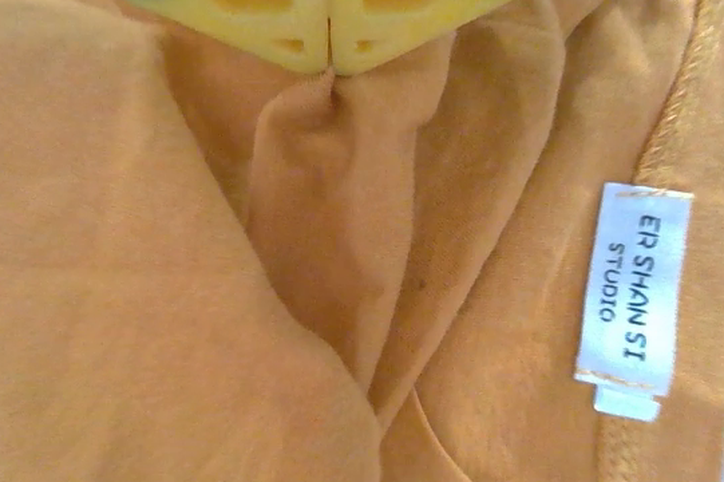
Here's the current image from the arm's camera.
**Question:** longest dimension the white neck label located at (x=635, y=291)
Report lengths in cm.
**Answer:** about 4.7 centimeters

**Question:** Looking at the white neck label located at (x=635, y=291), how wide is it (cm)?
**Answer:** about 1.8 centimeters

